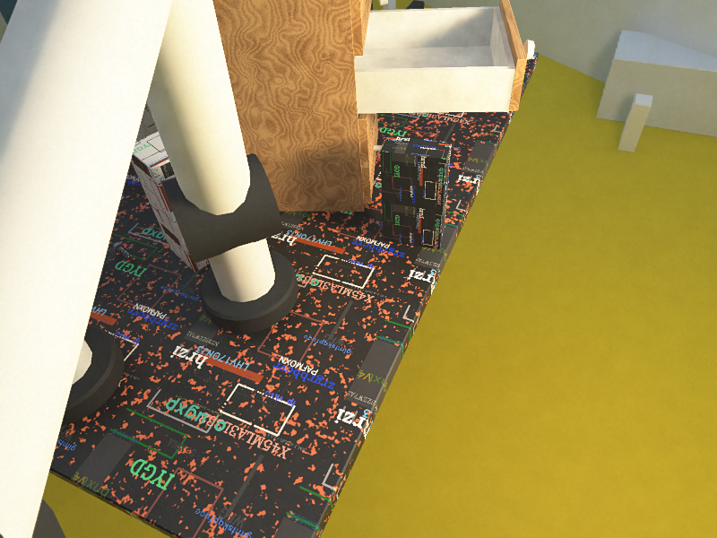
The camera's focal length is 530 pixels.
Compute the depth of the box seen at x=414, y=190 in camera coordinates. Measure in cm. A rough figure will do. 72
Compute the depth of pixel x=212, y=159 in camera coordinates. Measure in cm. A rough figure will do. 52
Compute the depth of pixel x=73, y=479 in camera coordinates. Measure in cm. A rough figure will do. 58
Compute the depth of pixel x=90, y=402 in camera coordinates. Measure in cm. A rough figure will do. 62
